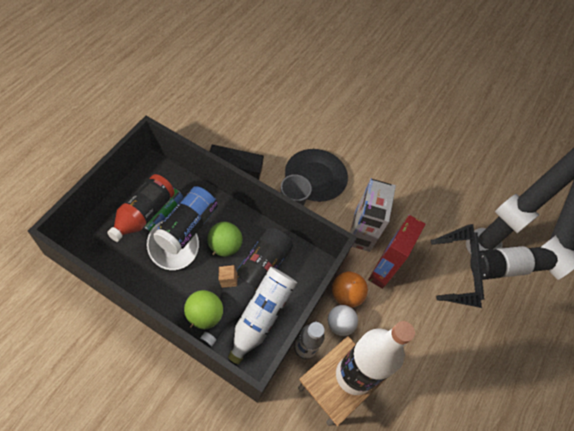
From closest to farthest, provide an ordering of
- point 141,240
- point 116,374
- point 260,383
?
point 260,383 → point 116,374 → point 141,240

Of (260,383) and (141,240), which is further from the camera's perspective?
(141,240)

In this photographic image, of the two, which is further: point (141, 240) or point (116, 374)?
point (141, 240)

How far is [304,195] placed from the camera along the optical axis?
4.067 feet

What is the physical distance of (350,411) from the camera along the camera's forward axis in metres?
0.963

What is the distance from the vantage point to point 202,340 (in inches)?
41.34

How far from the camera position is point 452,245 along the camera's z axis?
128.9 cm

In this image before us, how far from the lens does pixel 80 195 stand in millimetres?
1124

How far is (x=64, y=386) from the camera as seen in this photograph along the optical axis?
1003 millimetres

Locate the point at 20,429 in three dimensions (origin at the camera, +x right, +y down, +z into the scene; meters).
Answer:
(-0.528, 0.425, 0.953)

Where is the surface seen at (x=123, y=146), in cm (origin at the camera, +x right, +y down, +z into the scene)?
(-39.7, -16.7, 118.2)

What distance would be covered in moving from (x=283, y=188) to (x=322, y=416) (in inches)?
20.59

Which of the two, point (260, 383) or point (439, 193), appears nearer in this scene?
point (260, 383)

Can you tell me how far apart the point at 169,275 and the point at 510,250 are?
2.367 feet

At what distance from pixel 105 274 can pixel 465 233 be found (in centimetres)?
78.3

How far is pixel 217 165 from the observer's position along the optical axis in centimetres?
119.6

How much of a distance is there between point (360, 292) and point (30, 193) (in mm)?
845

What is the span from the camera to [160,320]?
0.977m

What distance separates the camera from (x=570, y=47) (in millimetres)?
1725

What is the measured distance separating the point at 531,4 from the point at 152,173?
4.826 ft

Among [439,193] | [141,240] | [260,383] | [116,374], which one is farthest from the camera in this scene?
[439,193]

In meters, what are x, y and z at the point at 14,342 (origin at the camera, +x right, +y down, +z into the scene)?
(-0.585, 0.273, 1.032)

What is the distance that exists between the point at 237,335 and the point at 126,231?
332mm
